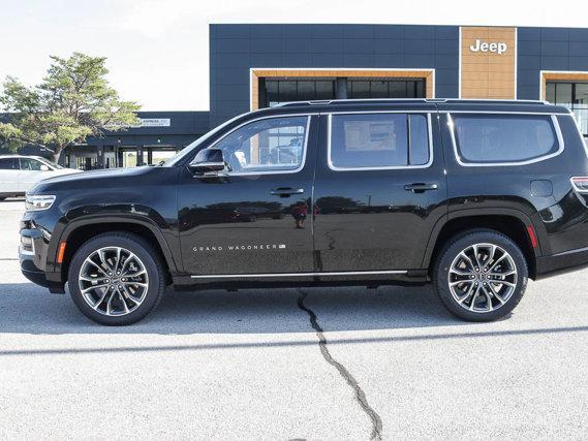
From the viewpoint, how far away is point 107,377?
427cm

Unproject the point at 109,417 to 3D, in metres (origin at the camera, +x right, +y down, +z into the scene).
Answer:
(-1.06, 1.13, 3.58)

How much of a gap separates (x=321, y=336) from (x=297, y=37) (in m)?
39.1

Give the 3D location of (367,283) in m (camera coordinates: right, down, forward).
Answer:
(0.67, 0.57, 5.65)

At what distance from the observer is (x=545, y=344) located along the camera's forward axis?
193 inches

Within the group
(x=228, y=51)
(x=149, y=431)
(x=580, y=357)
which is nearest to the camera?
(x=149, y=431)

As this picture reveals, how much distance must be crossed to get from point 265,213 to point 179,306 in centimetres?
166

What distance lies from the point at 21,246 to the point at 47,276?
460 mm

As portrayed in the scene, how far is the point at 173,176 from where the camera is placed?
549cm

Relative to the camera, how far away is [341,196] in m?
5.44

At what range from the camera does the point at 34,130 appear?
4931 centimetres

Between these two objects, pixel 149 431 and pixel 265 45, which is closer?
pixel 149 431

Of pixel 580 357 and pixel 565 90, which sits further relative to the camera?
pixel 565 90

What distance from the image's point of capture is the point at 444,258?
5.51 meters

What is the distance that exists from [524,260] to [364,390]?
2390 mm

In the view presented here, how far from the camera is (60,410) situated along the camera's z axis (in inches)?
146

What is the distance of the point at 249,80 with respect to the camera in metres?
42.5

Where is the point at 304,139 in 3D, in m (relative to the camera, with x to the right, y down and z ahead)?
(0.09, -0.72, 5.60)

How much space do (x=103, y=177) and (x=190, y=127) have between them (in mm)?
60030

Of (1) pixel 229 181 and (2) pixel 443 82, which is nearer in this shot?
(1) pixel 229 181

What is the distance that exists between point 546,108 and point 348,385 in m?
3.37

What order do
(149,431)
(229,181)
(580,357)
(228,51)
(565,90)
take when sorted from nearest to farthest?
(149,431)
(580,357)
(229,181)
(228,51)
(565,90)

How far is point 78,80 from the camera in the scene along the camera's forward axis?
4990 centimetres
